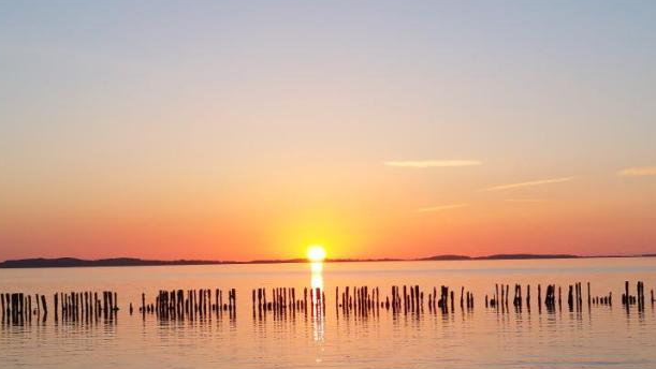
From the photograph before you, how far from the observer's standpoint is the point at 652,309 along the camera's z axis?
216 feet

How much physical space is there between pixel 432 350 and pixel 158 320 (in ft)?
94.1

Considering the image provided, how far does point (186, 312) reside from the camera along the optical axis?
7223 centimetres

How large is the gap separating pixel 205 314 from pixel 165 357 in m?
30.1

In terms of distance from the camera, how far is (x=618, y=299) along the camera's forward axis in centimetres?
7828

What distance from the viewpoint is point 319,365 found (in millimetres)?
38138

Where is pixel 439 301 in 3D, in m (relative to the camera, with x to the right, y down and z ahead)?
(8.72, 9.20, 78.70)

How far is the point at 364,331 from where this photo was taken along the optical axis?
55149mm

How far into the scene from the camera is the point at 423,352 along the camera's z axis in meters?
42.0

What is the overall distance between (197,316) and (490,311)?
20.2m

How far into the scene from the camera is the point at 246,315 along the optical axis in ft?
235

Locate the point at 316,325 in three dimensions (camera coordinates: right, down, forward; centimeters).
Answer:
(-70, 853, 6088)

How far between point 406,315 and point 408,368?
105 ft

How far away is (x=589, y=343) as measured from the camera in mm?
43141

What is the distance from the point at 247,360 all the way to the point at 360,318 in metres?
27.7

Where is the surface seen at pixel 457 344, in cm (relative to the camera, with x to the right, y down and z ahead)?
(581, 719, 4500)

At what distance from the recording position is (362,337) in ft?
169
